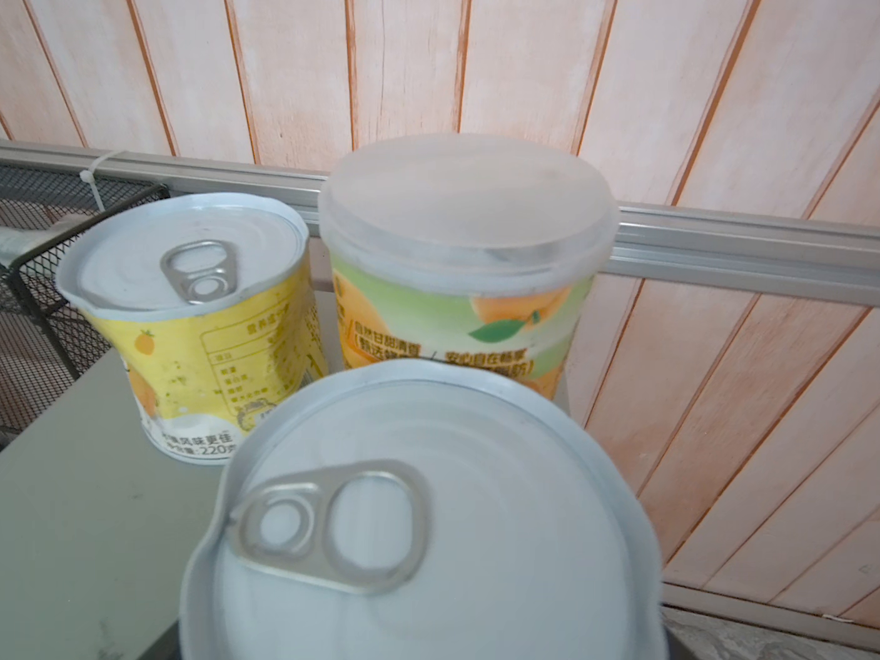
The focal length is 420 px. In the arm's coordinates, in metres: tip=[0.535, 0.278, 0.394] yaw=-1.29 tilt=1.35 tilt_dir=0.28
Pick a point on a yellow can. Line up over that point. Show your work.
Yellow can: at (187, 277)
Where the gripper would land: (401, 607)
Gap right in the picture ~ -0.062 m
Gap up in the picture ~ 0.073 m
Picture right, in the arm's axes = (cos(yaw), sin(yaw)) = (cos(-1.29), sin(-1.29)) = (0.277, -0.961)
Picture up, in the arm's axes = (-sin(yaw), cos(yaw)) = (0.961, 0.277)
Move = gap right * picture right + gap up * picture up = -0.062 * (0.277, -0.961) + 0.073 * (0.961, 0.277) = (0.053, 0.080) m
Target = tip + move = (0.535, 0.278) + (0.053, 0.080) = (0.588, 0.358) m
Length of the move = sqrt(0.053**2 + 0.080**2) = 0.096 m
Lined up before the move (within 0.02 m)? 0.096 >= 0.02, so no
